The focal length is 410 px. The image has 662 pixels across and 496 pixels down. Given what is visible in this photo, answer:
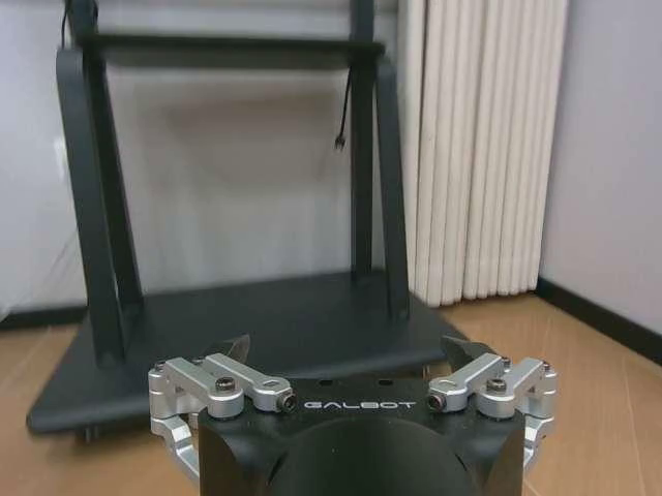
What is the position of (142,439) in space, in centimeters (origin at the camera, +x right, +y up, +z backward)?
(-28.1, -29.0, -61.8)

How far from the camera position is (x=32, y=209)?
889 millimetres

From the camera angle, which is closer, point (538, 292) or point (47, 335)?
point (47, 335)

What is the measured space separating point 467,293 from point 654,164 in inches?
18.17

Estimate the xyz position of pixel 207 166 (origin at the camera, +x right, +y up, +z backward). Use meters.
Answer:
(-0.276, 0.197, -0.947)

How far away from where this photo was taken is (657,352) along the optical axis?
804 millimetres

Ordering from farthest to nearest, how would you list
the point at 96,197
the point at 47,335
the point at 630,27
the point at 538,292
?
1. the point at 538,292
2. the point at 47,335
3. the point at 630,27
4. the point at 96,197

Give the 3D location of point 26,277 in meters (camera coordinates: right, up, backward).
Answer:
(-0.687, -0.061, -0.924)

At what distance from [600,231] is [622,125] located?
0.230 metres

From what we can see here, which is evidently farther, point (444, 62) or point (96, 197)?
point (444, 62)

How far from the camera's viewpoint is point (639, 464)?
57.2cm

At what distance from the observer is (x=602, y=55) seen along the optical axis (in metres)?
0.857

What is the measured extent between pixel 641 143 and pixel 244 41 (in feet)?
2.576

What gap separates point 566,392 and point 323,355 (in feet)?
1.450

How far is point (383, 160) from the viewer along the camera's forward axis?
76.1cm

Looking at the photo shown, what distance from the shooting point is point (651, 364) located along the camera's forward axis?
0.804 metres

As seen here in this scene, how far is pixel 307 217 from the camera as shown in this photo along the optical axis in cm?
103.9

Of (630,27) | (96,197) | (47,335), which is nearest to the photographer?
(96,197)

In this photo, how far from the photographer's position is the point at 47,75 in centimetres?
82.5

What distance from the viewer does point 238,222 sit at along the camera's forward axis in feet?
3.286

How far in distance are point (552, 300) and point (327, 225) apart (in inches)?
24.32

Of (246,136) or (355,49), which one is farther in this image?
(246,136)

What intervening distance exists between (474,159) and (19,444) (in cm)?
100.9
